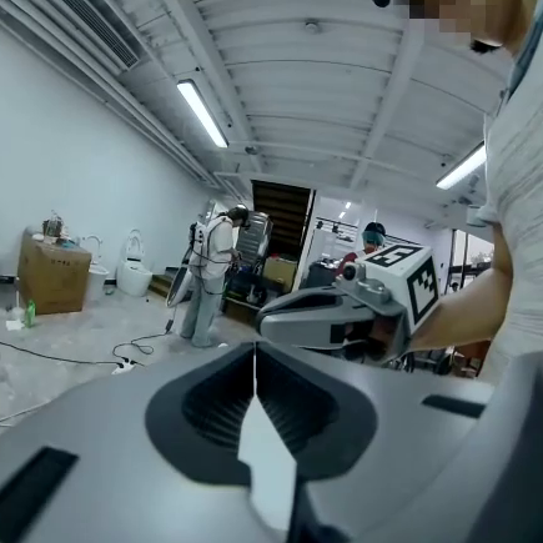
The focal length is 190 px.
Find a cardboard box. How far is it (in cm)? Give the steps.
Location: (280, 270)
Edges: (264, 270), (293, 278)
Span in the image = sqrt((293 - 264)^2 + (278 - 270)^2) = 30 px
Real span ≈ 50.3 cm
Depth = focal length * real span / span in the image = 190 * 50.3 / 30 = 318.6 cm
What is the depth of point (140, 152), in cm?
248.9
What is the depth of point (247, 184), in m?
3.92
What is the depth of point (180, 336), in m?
1.89
